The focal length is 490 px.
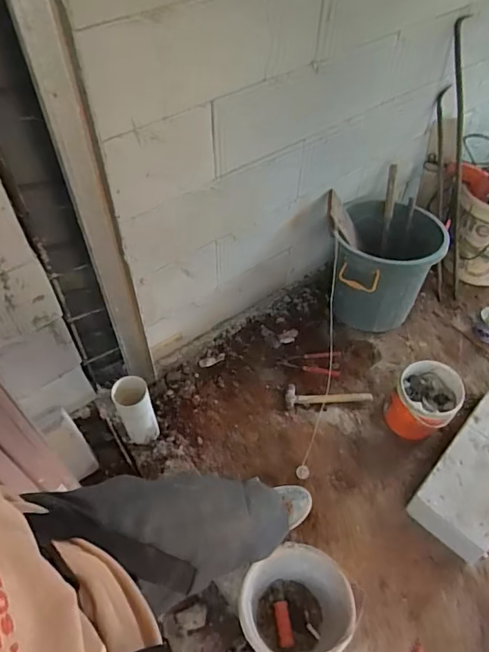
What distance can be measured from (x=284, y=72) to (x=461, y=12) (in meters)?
0.610

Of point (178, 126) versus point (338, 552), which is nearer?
point (178, 126)

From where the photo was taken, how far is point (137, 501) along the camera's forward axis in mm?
557

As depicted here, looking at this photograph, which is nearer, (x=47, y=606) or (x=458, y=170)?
(x=47, y=606)

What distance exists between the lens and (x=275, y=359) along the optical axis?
1676mm

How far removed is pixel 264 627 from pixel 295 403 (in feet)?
2.049

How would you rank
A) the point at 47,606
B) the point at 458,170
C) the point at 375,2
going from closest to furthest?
the point at 47,606
the point at 375,2
the point at 458,170

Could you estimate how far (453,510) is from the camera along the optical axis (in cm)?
123.8

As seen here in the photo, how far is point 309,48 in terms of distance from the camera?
3.589ft

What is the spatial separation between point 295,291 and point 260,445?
2.031 feet

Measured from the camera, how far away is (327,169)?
4.749ft

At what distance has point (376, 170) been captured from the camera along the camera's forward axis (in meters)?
1.669

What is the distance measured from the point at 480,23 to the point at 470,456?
1.218 metres

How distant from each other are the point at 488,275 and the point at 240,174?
3.569 ft

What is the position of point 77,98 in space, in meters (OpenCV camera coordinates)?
(-0.284, -0.388, 0.828)

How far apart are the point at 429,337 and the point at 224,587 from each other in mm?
1065

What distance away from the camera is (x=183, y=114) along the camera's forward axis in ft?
3.315

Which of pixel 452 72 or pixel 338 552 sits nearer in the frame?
pixel 338 552

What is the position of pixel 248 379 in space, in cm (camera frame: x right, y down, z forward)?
(1.3, 17.7, 160.3)

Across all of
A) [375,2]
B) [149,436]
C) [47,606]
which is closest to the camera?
[47,606]

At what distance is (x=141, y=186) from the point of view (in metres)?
1.091

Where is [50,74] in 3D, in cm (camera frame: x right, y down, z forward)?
(-31.0, -40.1, 77.6)

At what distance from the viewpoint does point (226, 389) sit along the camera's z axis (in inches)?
62.24
